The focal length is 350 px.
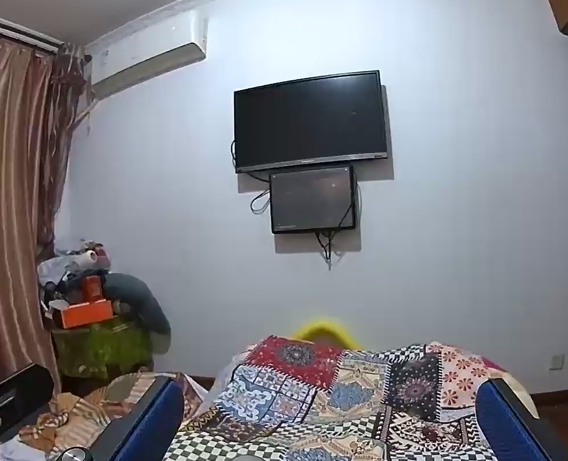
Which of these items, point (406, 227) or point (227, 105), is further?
point (227, 105)

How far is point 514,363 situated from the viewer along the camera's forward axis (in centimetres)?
138.9

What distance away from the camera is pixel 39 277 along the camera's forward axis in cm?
168.9

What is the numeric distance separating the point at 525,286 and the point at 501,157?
63.0 centimetres

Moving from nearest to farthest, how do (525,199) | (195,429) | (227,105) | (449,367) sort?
1. (195,429)
2. (449,367)
3. (525,199)
4. (227,105)

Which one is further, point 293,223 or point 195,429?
point 293,223

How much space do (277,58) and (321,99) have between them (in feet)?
1.274

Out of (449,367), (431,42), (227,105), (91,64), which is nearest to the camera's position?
(449,367)

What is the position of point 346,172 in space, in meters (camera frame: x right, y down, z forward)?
(0.271, -0.264, 1.561)

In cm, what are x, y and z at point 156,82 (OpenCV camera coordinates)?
(-79.5, -92.6, 196.1)

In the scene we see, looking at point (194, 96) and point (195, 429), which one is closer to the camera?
point (195, 429)

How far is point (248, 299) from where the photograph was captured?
177.8 centimetres

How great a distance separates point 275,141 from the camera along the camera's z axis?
1.659 m

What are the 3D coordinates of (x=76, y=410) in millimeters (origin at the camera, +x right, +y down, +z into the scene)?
(-727, 566, 937)

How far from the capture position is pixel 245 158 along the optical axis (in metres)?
1.702

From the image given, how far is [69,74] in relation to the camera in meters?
1.956

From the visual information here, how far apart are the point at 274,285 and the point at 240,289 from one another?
186 millimetres

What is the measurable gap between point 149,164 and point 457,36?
1805mm

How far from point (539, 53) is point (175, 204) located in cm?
213.0

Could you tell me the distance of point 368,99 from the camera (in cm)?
153.7

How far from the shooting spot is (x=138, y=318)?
1.811 meters

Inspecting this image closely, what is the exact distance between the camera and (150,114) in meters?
1.964

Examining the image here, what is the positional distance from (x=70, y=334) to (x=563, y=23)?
10.100 feet
